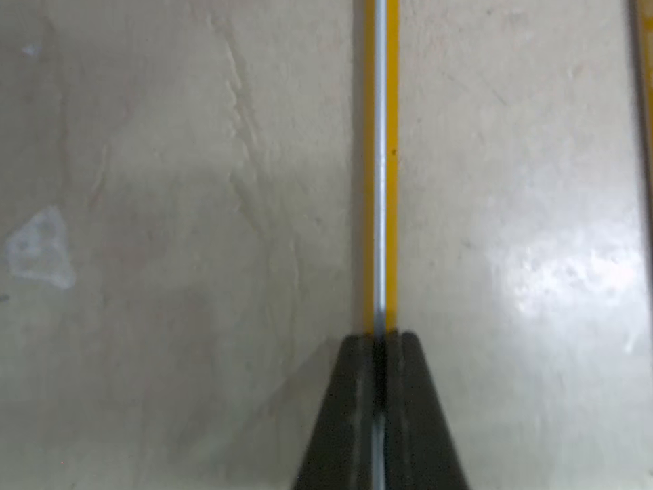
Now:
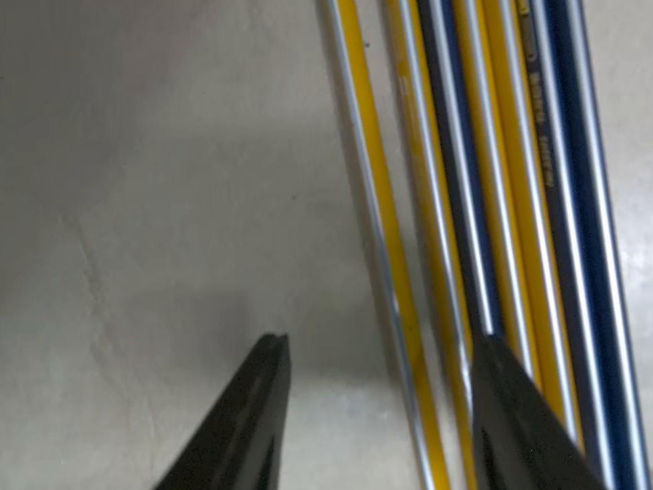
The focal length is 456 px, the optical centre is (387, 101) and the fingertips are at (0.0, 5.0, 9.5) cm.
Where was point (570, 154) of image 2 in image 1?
out of view
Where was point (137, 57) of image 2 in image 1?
out of view
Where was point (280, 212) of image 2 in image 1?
[472, 26]
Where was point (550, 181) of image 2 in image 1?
out of view
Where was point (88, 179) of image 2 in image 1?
out of view
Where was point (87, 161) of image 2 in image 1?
out of view
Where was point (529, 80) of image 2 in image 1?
out of view
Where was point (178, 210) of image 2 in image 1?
[351, 18]
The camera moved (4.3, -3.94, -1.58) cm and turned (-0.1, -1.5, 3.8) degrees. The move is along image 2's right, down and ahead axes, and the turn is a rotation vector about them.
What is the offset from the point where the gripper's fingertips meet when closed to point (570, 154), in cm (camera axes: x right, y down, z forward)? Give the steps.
Match in image 1: out of view, so can't triangulate
Depth by eye ≈ 10.3 cm
Right of the camera = (x - centre x) × depth / focal length = (570 - 387) × 10.3 / 456 = 4.1 cm
Down from the camera = (y - centre y) × depth / focal length = (154 - 101) × 10.3 / 456 = 1.2 cm
From the fingertips = (right, down, depth) - fingertips = (4.1, 1.2, 10.3) - (0.0, 5.0, 9.5) = (4.1, -3.8, 0.8) cm
Between the fingers? no
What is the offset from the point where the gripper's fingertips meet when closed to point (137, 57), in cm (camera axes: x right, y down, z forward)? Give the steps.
Match in image 1: out of view, so can't triangulate
Depth by eye ≈ 10.5 cm
Right of the camera = (x - centre x) × depth / focal length = (137 - 387) × 10.5 / 456 = -5.8 cm
Down from the camera = (y - centre y) × depth / focal length = (57 - 101) × 10.5 / 456 = -1.0 cm
From the fingertips = (right, down, depth) - fingertips = (-5.8, -1.0, 10.5) - (0.0, 5.0, 9.5) = (-5.8, -6.0, 1.0) cm
Between the fingers? no
